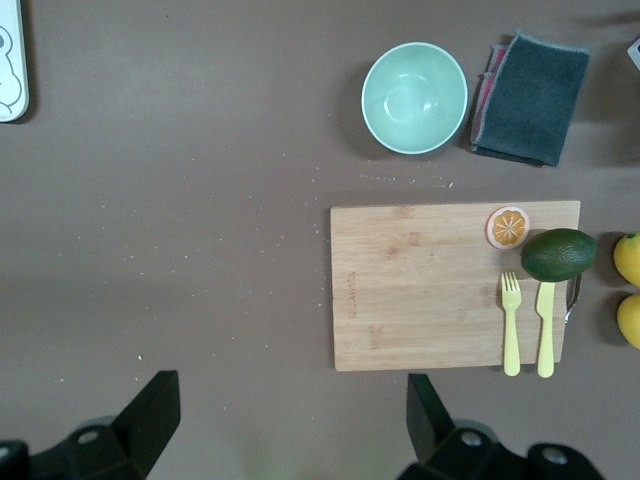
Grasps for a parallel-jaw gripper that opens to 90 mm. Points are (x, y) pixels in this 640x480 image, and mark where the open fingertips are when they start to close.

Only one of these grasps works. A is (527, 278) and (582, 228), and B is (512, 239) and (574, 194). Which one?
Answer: A

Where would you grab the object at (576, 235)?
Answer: [[526, 276], [585, 231]]

